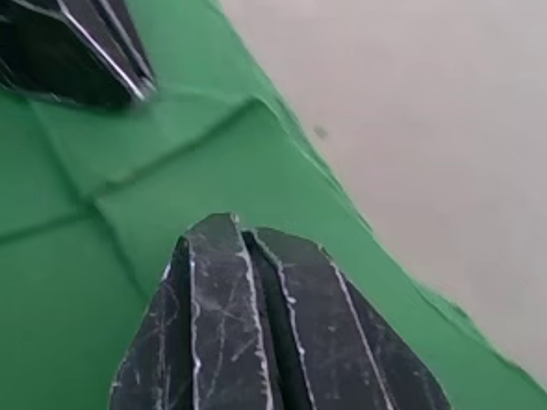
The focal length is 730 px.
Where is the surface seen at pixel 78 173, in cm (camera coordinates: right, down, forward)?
(-3.0, -0.5, 10.9)

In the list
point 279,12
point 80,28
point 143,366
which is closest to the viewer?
point 143,366

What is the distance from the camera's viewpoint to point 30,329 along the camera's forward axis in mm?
97

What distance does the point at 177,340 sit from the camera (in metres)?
0.069

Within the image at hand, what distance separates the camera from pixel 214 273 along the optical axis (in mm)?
76

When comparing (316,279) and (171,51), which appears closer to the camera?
(316,279)

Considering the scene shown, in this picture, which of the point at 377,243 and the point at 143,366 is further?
the point at 377,243

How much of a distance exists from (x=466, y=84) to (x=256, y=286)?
8.3cm

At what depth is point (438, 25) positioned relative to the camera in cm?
15.0

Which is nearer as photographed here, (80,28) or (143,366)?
(143,366)

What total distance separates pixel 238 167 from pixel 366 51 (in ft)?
0.131

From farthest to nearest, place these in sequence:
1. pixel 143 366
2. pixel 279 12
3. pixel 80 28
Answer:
pixel 279 12
pixel 80 28
pixel 143 366

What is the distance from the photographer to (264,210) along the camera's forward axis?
4.41 inches

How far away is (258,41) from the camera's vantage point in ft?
0.433

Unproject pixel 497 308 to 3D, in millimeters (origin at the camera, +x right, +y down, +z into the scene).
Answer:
(33, 15, 114)

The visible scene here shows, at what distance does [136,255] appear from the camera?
10.4 centimetres

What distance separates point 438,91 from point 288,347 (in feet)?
0.276

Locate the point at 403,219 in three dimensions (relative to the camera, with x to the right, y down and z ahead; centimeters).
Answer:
(2.0, 0.2, 12.0)

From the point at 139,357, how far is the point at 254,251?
2.1cm

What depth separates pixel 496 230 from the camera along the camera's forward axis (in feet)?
0.406

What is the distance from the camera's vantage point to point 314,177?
119 millimetres

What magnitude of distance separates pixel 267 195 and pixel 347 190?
1.4 centimetres

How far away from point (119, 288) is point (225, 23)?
5.6 cm
